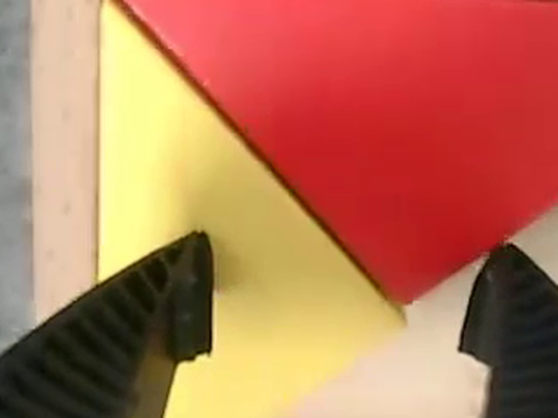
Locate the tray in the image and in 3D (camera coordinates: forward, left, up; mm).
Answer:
[60, 133], at (118, 33, 11)

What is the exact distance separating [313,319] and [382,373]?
0.062 feet

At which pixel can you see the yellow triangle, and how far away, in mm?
(273,299), 131 mm

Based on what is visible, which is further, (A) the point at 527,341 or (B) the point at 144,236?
(B) the point at 144,236

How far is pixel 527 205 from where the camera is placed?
4.79 inches

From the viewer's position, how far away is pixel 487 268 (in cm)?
11.7

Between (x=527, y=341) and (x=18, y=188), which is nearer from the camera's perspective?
(x=527, y=341)

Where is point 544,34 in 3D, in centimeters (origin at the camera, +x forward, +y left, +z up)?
(11.0, -3.8, 2.5)

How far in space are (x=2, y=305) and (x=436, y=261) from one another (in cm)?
7.5

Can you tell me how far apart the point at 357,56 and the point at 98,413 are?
0.195ft

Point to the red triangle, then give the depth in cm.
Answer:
(422, 98), 11.5 cm

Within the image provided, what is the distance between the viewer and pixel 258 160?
0.12 meters

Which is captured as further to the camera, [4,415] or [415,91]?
[415,91]

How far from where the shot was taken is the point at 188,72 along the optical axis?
11.7cm

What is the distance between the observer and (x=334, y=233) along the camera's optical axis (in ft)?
0.42

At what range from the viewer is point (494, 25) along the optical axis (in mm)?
110

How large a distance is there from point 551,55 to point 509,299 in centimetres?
3.5

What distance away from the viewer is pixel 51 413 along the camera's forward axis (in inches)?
3.52

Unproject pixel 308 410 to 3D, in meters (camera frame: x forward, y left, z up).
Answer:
(0.146, -0.005, -0.036)

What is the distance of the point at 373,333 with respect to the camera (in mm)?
133
